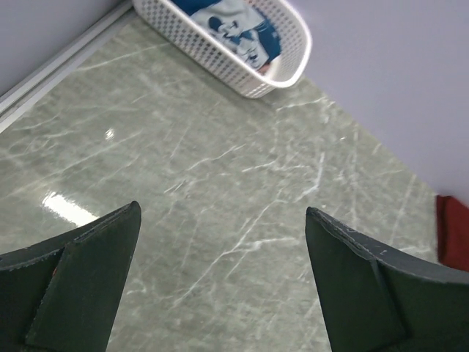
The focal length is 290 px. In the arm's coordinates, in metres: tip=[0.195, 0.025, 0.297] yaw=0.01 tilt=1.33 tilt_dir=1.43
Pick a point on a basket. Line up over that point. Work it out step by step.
Basket: at (162, 14)
Going straight down, the gripper lands at: (120, 264)
Gap right in the image ≈ -0.010 m (measured parallel to the ground, though from here the point appears right of the landing spot)
Gap up in the image ≈ 0.392 m
Image right, in the arm's axes = (cos(yaw), sin(yaw)) = (cos(0.01), sin(0.01)) = (1.000, 0.010)
Image up, in the arm's axes = (-sin(yaw), cos(yaw)) = (-0.010, 1.000)
Move = gap right * image right + gap up * image up = -0.010 * (1.000, 0.010) + 0.392 * (-0.010, 1.000) = (-0.014, 0.392) m
New position = tip + move = (0.195, 0.025) + (-0.014, 0.392) = (0.181, 0.417) m
Distance to move = sqrt((-0.014)^2 + 0.392^2) = 0.392 m
Already lined up (within 0.02 m)? 0.392 >= 0.02, so no
